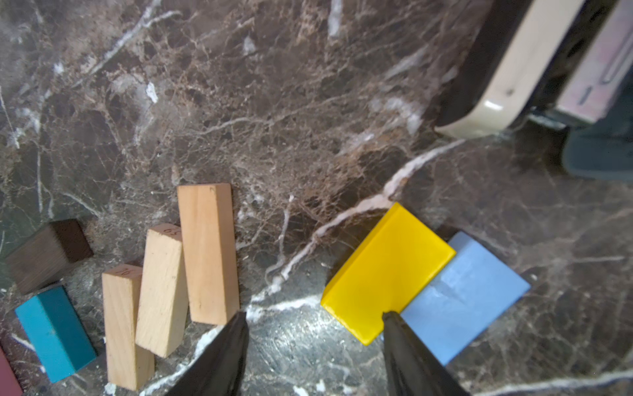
Quick one: lateral offset from the jaws to the yellow block at (386,271) in cm? Round it. Digits only. Use signs: + is right.
+3
Find the depth of the light-blue block at (472,294). [cm] Round it. Digits only.
10
Give me the depth of the yellow block at (386,271). [cm] Round it. Digits only.
10
Where does the light-blue block at (472,294) sit laterally compared with the fingertips in cm? Round it. Digits only. Use signs: + is right.
+7
